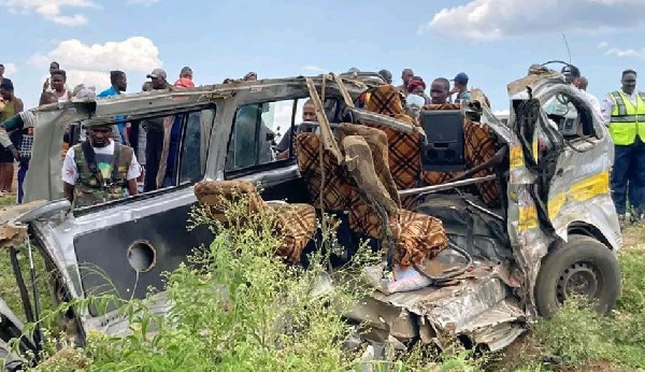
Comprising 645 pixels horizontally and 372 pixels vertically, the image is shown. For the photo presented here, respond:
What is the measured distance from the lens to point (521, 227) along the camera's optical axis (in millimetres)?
5691

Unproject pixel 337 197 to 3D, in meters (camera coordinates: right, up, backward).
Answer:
(0.11, -0.08, -5.51)

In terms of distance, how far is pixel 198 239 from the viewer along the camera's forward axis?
190 inches

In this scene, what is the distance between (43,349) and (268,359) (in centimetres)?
139

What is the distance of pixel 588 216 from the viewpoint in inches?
247

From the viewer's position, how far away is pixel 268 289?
10.3 ft

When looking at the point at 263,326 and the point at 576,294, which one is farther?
the point at 576,294

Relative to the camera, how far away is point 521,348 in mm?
5695

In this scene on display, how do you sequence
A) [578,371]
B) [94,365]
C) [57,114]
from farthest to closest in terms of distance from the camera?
1. [578,371]
2. [57,114]
3. [94,365]

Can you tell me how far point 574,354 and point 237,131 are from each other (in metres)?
2.86

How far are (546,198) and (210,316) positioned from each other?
3479 millimetres

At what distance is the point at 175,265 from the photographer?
15.3 feet

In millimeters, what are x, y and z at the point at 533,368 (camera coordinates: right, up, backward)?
(1488, -1284, -5344)

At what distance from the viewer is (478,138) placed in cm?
609

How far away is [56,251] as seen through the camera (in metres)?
4.21

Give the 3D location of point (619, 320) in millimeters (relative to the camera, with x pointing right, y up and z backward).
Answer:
(2440, -1108, -6227)

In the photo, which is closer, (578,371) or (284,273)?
(284,273)

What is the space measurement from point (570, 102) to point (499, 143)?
3.19ft

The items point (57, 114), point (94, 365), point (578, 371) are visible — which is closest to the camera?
point (94, 365)

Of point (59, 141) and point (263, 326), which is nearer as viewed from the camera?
point (263, 326)

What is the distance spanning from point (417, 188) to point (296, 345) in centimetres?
295

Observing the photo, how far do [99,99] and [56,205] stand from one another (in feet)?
2.18

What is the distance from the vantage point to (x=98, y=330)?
13.9 ft
